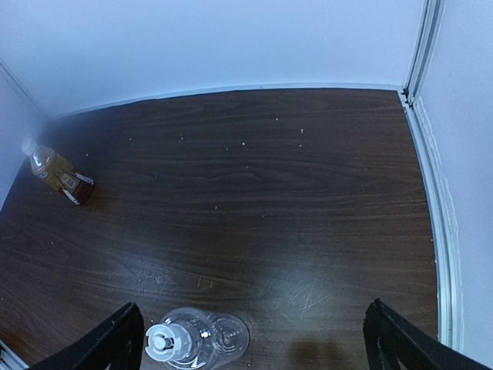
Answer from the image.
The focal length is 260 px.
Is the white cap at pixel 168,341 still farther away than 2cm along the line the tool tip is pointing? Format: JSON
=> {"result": true}
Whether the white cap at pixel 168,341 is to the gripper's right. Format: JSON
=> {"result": false}
